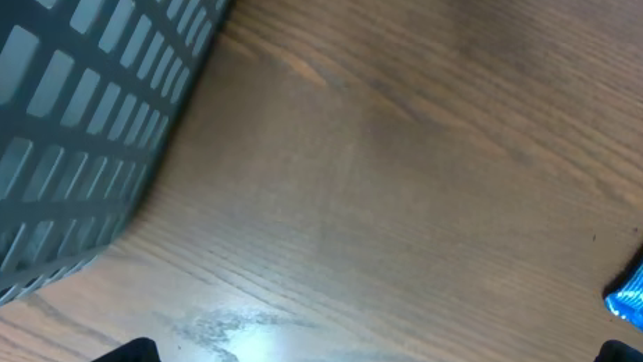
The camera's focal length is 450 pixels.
Q1. What's the camera depth reading for the spot at (45, 126) in millimeters? Leave out the unit.
A1. 192

Q2. How far into the scene is the spot at (472, 222), counting from the camera in millimeters? Leave out the unit.
A2. 362

Q3. the spot at (512, 73) further from lens than the spot at (41, 201)
A3. Yes.

Q4. Tell me the distance from the viewpoint to the spot at (462, 206). (Unit: millimeters) Leave out the unit.
A4. 363

Q5. Estimate the distance between the camera and the spot at (151, 284). (Unit: millimeters) Leave out the unit.
A5. 367

Q6. I'm checking: the spot at (394, 112) further than 200 millimeters from the camera?
A6. Yes.

Q7. How far is the spot at (41, 201) away from the spot at (151, 284) in millimeters? Leave out the unit.
A7. 170

